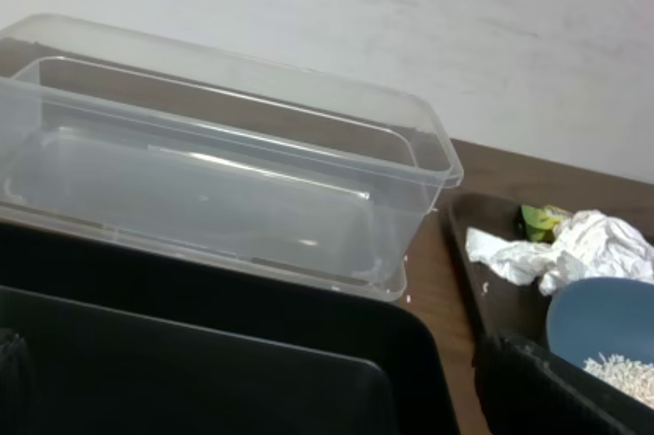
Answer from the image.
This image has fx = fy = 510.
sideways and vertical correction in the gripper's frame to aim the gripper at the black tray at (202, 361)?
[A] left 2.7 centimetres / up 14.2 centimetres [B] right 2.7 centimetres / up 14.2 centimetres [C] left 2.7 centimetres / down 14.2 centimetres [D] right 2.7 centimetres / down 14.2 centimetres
C
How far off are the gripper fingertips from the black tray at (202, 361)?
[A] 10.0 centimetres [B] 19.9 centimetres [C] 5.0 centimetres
B
